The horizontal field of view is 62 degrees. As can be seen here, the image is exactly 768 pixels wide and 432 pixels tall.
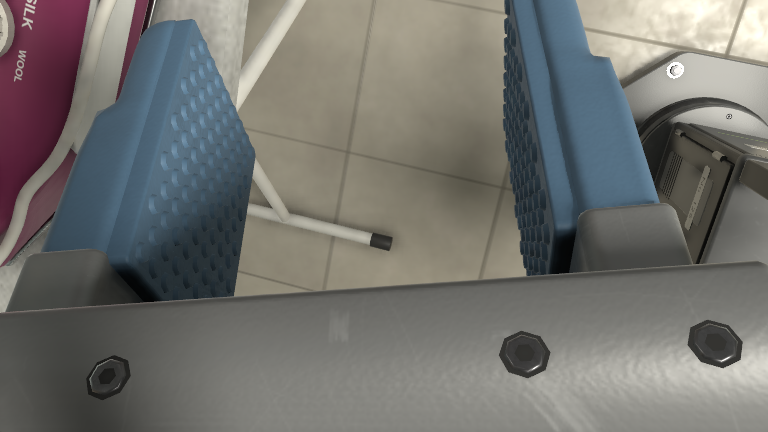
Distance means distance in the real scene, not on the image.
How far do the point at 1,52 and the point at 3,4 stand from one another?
22mm

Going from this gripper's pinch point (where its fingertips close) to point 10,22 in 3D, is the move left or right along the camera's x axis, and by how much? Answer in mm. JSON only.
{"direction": "left", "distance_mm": 167}

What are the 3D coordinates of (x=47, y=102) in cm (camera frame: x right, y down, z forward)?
(-15.9, -5.4, 30.5)

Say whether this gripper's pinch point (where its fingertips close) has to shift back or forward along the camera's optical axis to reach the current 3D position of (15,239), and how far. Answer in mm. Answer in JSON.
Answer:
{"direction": "forward", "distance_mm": 202}

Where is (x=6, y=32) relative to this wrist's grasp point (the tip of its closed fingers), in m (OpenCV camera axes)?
(-0.168, -0.056, 0.165)

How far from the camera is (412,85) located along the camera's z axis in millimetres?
1193

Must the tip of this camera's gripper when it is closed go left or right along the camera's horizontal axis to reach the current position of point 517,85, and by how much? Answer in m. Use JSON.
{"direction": "right", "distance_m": 0.025}

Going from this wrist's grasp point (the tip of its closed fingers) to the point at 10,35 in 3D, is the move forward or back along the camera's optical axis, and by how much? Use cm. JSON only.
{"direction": "forward", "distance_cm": 16.8}

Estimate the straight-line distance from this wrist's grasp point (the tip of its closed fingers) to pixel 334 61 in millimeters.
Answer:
1116

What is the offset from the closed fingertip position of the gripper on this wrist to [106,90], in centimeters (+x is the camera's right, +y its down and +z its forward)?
(-13.2, -3.4, 18.8)

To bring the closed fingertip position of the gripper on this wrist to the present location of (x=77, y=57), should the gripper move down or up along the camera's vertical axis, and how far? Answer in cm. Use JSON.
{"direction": "up", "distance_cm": 4.5}

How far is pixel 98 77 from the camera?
306 mm

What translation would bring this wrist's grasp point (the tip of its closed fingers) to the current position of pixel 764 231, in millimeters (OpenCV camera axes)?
(420, 44, 575)

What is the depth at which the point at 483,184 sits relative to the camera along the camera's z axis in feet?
3.989

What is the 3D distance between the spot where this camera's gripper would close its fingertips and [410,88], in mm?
1088

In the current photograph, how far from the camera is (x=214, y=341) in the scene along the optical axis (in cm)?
6.9

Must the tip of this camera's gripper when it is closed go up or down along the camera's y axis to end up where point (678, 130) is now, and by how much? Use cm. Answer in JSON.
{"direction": "up", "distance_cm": 9.8}

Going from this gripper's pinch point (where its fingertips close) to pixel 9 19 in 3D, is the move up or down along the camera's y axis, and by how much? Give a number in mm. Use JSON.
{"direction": "up", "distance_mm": 62}
